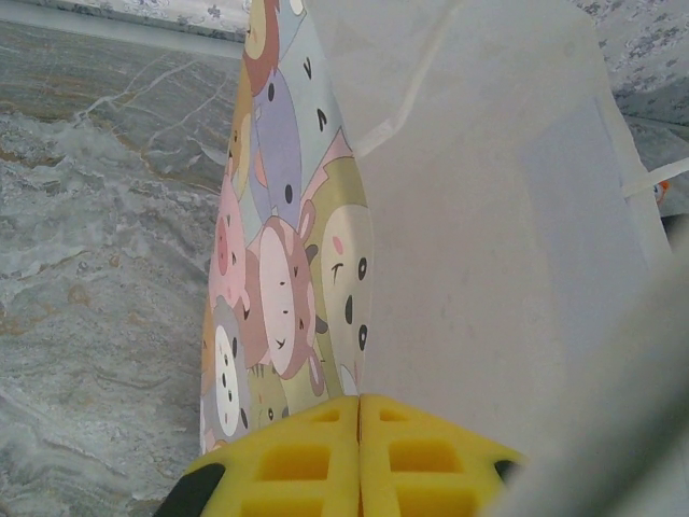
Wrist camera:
Question: how about pixel (607, 49), is it farther than 90 centimeters from the camera
Answer yes or no.
Answer: No

Question: So how far away from us is pixel (80, 284) in this picture? Give it in centimetres. Roughly is fine. Leave out the unit.
Answer: 31

Question: Who's farther from the camera here, pixel (32, 317) or pixel (94, 57)?
Answer: pixel (94, 57)

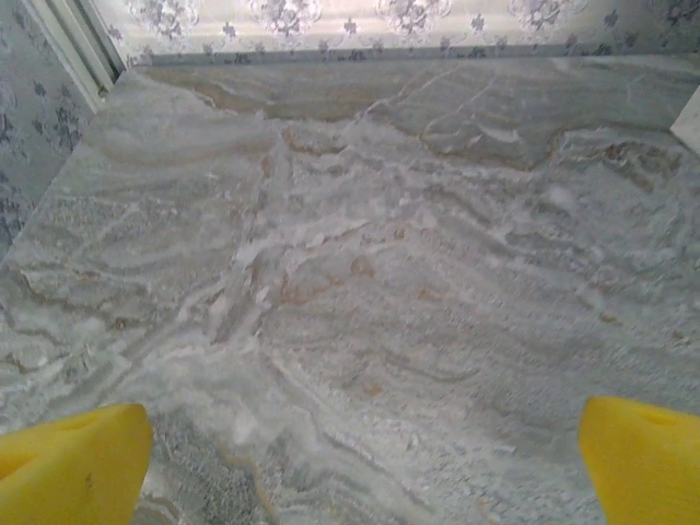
Question: how about pixel (31, 61), is it farther than 50 centimeters from the camera
Answer yes or no.
Answer: No

Question: So how far away from us is pixel (164, 283) in this picture? Give it in centimetres. Roughly is fine. Leave out the unit.
Answer: 26

Question: Who's farther from the camera here, pixel (261, 260) or pixel (426, 433)?
Answer: pixel (261, 260)

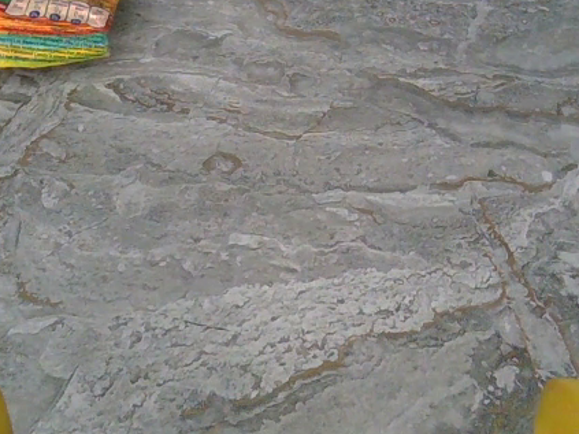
Question: how about pixel (81, 85), is it farther than 55 centimeters from the camera
Answer yes or no.
Answer: No

Question: So how far away from us is pixel (494, 367) in this picture? Give it in centimetres. Roughly is fine. Leave out the unit.
Answer: 16

Question: Who's farther from the camera here, pixel (152, 143) or pixel (238, 275)?
Answer: pixel (152, 143)

